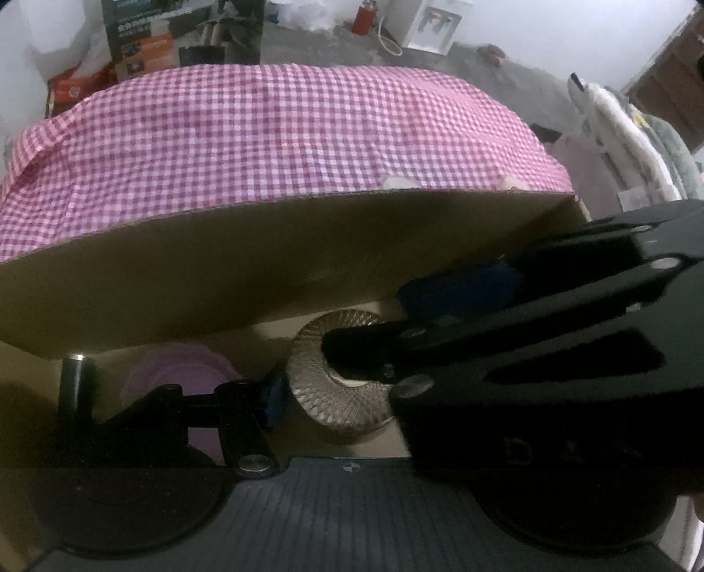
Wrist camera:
Query: Which has the lower depth value, pixel (350,297) or pixel (376,500)? Reply in plain English.
Result: The closer one is pixel (376,500).
Query: Work out how far the purple bowl is from the camera's viewpoint. Round it. Reply in plain English.
Result: Estimated at 15 cm.
